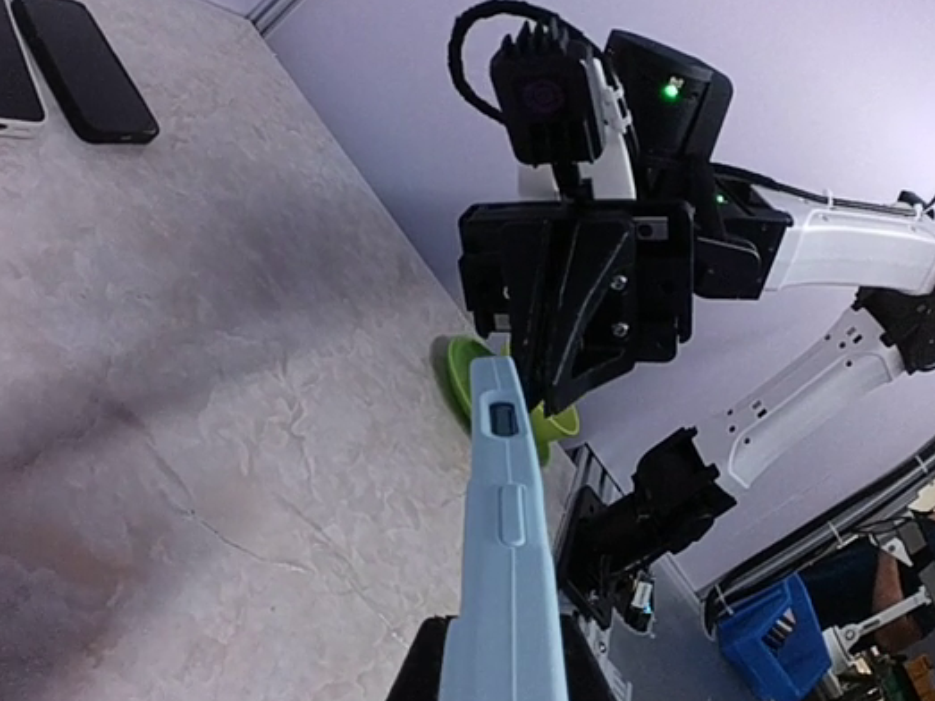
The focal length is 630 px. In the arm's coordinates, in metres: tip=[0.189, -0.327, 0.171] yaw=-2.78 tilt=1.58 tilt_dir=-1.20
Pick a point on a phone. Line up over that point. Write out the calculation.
Phone: pixel (102, 104)
Going straight down, the gripper lands: below the image
Gap right in the image ~ -0.220 m
Gap up in the image ~ 0.309 m
Image right, in the arm's axes = (cos(yaw), sin(yaw)) = (cos(-2.78), sin(-2.78)) = (-0.935, -0.354)
Image up, in the arm's axes = (-sin(yaw), cos(yaw)) = (0.354, -0.935)
Move = gap right * image right + gap up * image up = -0.220 * (-0.935, -0.354) + 0.309 * (0.354, -0.935) = (0.315, -0.211) m
New position = tip + move = (0.189, -0.327) + (0.315, -0.211) = (0.504, -0.538) m
Distance to move = sqrt(0.315**2 + (-0.211)**2) = 0.379 m
Lined up already (within 0.02 m)? 0.379 >= 0.02, so no
